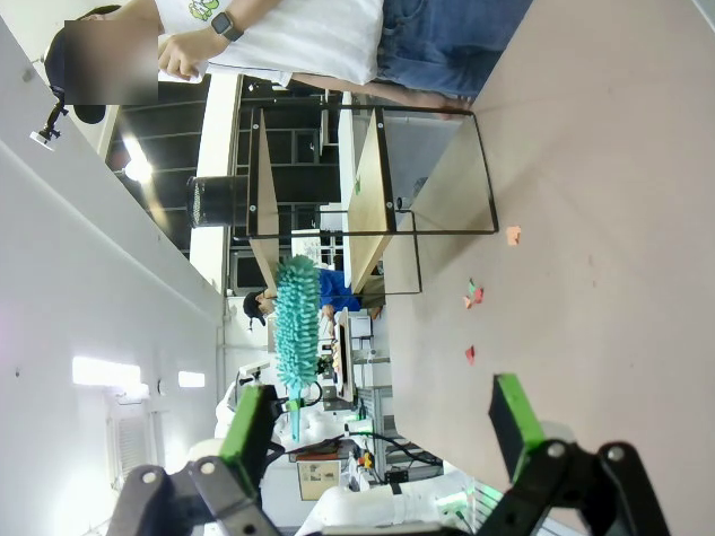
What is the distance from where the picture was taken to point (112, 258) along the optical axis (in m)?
2.64

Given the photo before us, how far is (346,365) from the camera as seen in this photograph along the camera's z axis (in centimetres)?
247.5

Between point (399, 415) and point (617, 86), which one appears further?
point (399, 415)

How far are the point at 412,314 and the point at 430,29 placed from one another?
2.144 ft

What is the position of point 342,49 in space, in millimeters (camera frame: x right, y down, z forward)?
(-27, -405, 678)

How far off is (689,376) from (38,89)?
2.66 m

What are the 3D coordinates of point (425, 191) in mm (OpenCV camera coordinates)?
(147, -167, 867)

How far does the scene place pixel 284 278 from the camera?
821 mm

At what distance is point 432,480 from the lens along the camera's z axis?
1.01 meters

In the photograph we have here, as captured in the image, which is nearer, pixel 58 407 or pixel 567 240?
pixel 567 240

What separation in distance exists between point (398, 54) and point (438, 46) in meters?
0.08

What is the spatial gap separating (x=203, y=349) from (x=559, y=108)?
16.650 feet

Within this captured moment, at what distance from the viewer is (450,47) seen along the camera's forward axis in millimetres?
680

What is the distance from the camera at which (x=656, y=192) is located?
10.07 inches

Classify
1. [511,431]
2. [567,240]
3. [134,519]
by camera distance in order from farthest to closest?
[567,240] > [511,431] > [134,519]

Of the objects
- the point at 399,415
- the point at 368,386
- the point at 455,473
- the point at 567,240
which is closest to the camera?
the point at 567,240

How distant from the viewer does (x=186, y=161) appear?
5.50 m

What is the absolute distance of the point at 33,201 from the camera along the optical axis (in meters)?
1.69

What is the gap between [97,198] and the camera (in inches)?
94.70

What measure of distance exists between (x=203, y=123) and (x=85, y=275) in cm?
405.6

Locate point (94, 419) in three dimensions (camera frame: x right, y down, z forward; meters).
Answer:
(-1.718, 0.977, 2.134)

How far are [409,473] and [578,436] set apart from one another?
2.27 m
